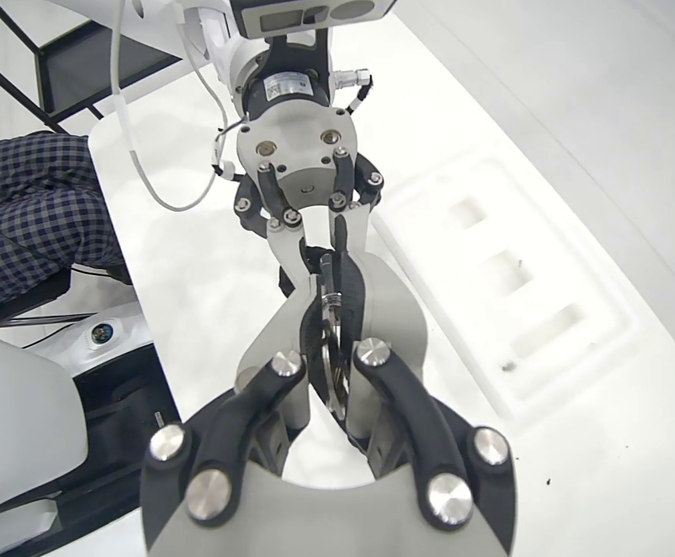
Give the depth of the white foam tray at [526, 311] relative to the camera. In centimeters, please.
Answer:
38.1 cm.
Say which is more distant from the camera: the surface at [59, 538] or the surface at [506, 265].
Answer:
The surface at [59, 538].
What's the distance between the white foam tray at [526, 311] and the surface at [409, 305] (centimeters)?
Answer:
35.3 cm.
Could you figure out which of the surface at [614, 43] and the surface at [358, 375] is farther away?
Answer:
The surface at [614, 43].
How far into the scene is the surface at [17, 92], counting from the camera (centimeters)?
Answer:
71.8 cm.
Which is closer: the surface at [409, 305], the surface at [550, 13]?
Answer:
The surface at [409, 305].
